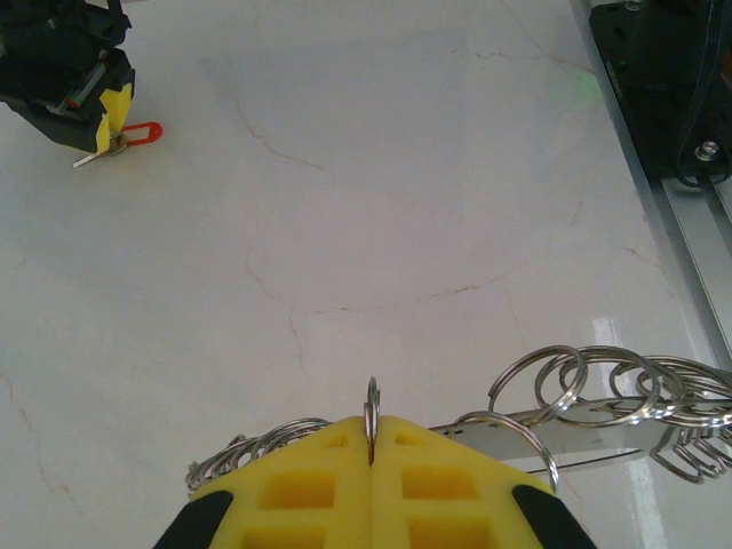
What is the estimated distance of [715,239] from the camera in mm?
275

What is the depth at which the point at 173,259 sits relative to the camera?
0.330 metres

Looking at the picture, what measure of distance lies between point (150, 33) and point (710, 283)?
0.591m

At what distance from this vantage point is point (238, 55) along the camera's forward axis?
463 mm

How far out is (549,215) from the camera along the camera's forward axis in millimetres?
301

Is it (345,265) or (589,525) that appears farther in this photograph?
(345,265)

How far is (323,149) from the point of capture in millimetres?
368

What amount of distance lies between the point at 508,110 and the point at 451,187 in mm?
93

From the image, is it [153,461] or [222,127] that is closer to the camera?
[153,461]

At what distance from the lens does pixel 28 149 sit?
0.431 m

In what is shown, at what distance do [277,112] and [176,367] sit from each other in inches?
9.44

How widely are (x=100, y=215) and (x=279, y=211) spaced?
156mm

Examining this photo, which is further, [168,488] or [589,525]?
[168,488]

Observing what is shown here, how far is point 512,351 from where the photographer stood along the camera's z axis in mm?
257

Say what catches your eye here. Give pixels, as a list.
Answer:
- keyring [595, 383]

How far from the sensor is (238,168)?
14.60 inches

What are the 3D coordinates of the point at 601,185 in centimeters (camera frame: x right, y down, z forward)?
(16.1, -6.1, 30.8)

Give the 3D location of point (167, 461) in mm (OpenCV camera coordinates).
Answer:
(-112, 106, 252)
